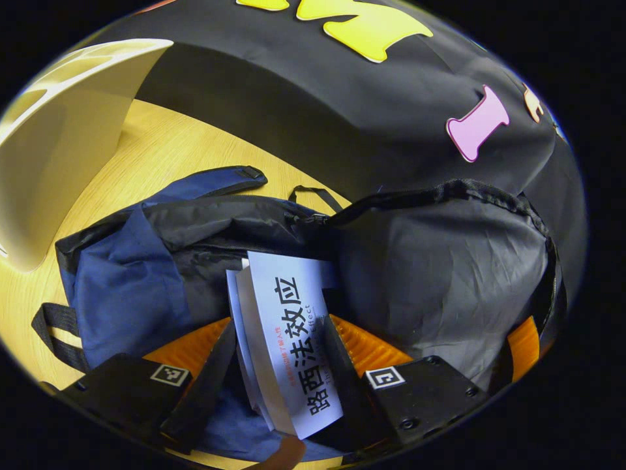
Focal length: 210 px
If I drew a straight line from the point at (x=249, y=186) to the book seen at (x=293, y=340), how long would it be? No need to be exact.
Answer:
25 centimetres
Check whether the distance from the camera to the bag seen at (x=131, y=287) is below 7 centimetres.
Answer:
No
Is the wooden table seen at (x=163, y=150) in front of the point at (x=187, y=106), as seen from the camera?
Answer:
Yes
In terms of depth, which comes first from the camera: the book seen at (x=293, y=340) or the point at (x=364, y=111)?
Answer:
The book seen at (x=293, y=340)
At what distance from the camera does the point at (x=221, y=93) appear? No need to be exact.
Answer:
27 centimetres
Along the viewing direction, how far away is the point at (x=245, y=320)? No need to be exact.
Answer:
12 centimetres
